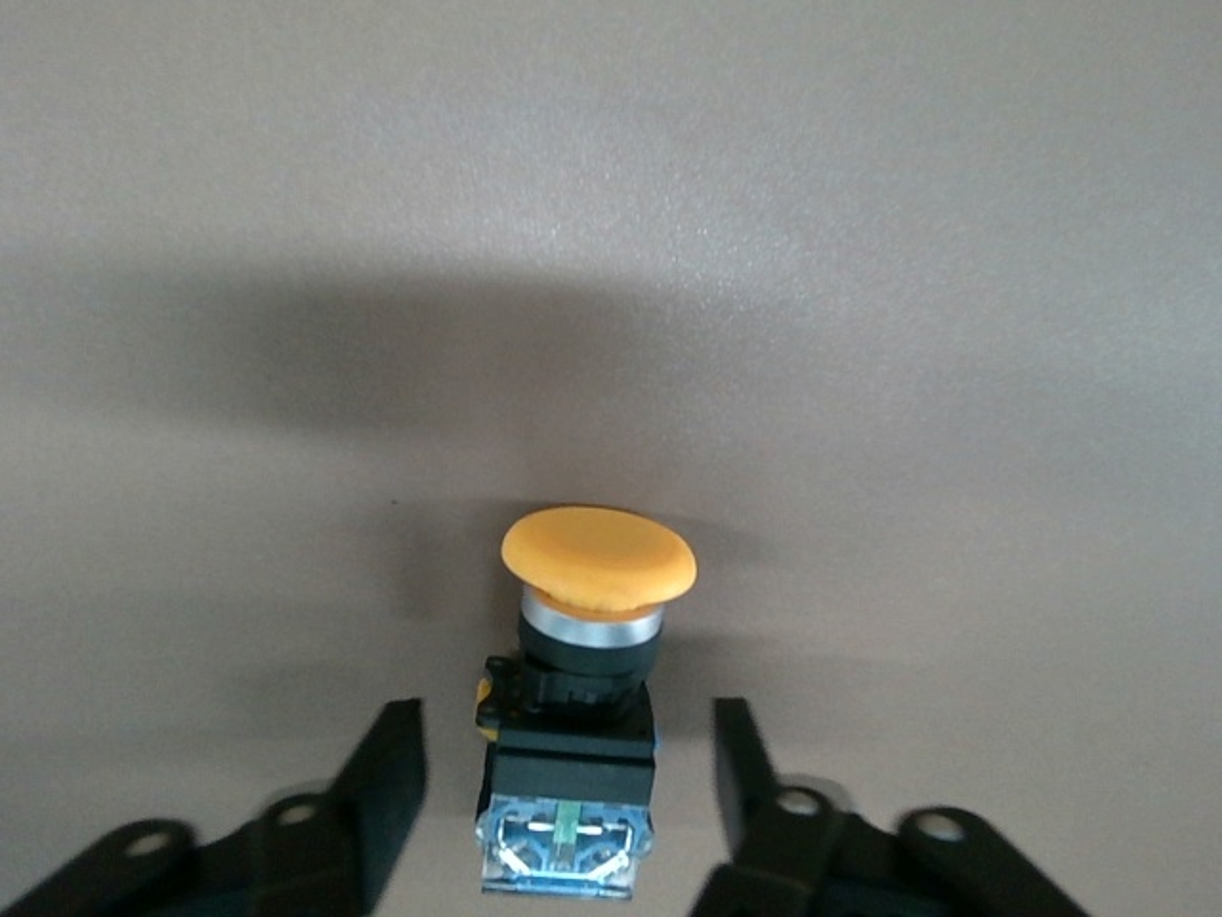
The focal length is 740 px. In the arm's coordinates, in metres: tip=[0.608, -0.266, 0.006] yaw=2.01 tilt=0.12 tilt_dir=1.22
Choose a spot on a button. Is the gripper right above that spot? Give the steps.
Button: at (583, 677)
Where the gripper would land: (567, 730)
Error right in the image ~ 0.004 m
Error up in the image ~ 0.019 m
Image right, in the arm's axes = (cos(yaw), sin(yaw)) = (cos(2.01), sin(2.01)) = (-0.425, 0.905)
Image up, in the arm's axes = (-sin(yaw), cos(yaw)) = (-0.905, -0.425)
Move = error right * image right + error up * image up = 0.004 * (-0.425, 0.905) + 0.019 * (-0.905, -0.425) = (-0.019, -0.004) m
Target = tip + move = (0.608, -0.266) + (-0.019, -0.004) = (0.589, -0.270) m
Length of the move = sqrt((-0.019)**2 + (-0.004)**2) = 0.019 m
Lined up (within 0.02 m)? 0.019 < 0.02, so yes
